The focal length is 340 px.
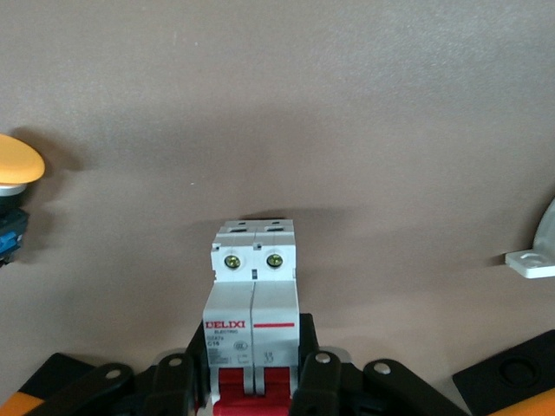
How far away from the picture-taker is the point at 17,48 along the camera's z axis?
0.546 feet

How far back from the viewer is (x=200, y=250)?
0.197m

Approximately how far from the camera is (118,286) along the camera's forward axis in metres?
0.208

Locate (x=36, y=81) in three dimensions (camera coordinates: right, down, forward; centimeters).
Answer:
(-12.5, -6.6, 17.1)

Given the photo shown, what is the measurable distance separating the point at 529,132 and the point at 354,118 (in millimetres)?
89

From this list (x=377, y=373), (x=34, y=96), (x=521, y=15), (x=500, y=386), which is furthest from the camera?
(x=500, y=386)

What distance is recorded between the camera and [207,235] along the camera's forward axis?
194 millimetres

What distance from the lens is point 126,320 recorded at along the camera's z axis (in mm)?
215

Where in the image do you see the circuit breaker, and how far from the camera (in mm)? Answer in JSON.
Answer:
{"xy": [255, 324], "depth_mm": 126}

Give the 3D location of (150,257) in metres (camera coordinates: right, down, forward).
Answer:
(-0.077, 0.029, 0.200)

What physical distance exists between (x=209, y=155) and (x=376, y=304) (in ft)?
0.433

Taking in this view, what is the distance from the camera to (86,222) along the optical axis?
0.195 metres

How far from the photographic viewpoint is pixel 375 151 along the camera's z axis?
0.573 feet

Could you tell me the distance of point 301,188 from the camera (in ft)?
0.600

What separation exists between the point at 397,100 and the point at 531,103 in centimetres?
6.5

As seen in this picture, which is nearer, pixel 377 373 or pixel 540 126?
pixel 377 373

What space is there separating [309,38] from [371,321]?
0.538 feet
